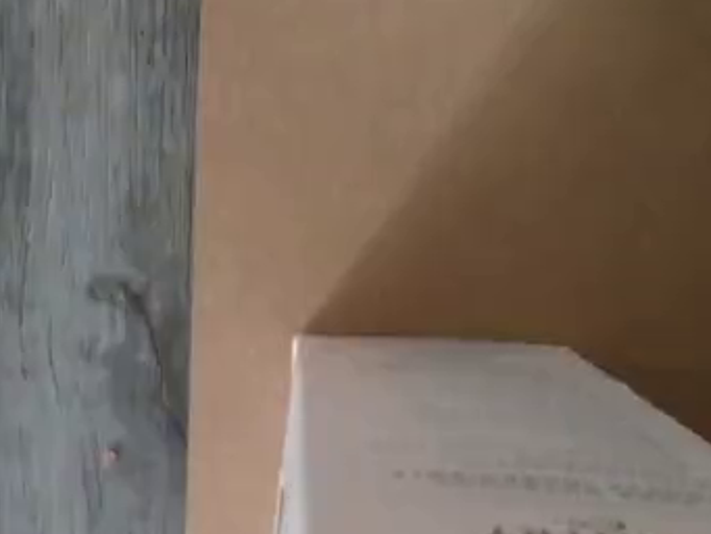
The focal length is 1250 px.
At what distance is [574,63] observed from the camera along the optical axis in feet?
0.954

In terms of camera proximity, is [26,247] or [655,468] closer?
[655,468]

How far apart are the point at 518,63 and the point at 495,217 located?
0.035 m

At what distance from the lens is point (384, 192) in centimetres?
29.2

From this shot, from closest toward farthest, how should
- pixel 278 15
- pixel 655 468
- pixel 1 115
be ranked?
pixel 655 468
pixel 278 15
pixel 1 115

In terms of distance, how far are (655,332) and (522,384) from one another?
0.071 meters

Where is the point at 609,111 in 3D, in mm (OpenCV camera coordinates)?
(58, -35, 292)

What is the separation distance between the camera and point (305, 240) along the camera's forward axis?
292mm

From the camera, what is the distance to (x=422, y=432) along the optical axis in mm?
192

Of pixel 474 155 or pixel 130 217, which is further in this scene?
pixel 130 217

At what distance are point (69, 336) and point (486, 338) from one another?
0.131 m

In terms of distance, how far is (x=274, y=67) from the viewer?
0.945 feet

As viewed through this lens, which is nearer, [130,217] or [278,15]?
[278,15]

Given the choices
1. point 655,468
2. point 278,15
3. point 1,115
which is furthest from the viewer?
point 1,115

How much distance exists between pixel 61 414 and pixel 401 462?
21.4cm

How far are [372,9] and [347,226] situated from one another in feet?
0.163

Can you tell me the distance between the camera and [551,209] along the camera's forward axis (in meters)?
0.294

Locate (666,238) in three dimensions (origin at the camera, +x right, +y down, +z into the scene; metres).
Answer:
(0.071, -0.006, 0.295)

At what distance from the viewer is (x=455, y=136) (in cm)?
29.2

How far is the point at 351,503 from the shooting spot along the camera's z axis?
0.494 ft

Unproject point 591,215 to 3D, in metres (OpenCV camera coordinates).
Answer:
(0.054, -0.012, 0.294)

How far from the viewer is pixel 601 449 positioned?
187mm

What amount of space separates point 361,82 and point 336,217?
32 millimetres
